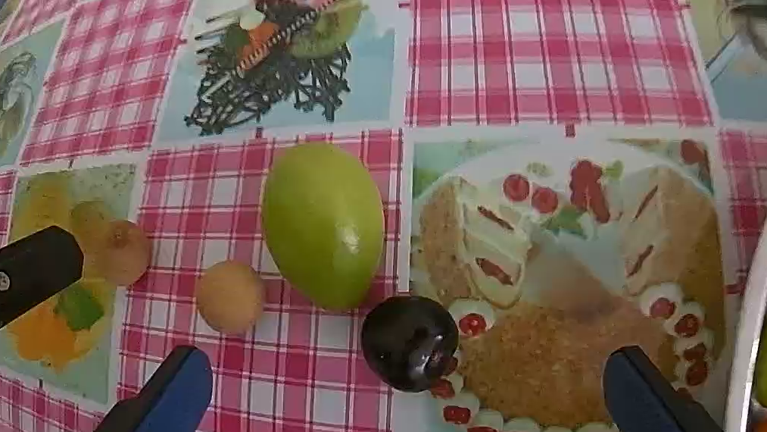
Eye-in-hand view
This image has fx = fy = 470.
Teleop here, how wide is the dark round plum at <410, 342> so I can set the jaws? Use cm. 3.0
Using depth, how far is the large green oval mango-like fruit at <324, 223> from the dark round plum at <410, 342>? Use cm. 4.2
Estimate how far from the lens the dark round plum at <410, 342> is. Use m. 0.130
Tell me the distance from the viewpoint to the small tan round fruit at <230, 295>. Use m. 0.147
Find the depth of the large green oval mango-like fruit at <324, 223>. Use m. 0.134
